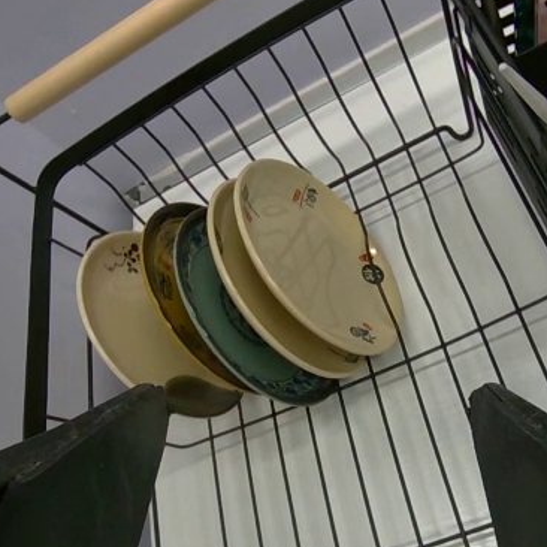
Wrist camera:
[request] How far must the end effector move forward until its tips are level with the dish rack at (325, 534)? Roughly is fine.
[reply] About 6 cm, forward only.
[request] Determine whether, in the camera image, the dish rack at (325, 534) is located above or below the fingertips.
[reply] In the camera image, the dish rack at (325, 534) is below the fingertips.
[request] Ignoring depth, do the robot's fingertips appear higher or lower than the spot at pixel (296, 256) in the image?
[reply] The robot's fingertips are lower in the image.
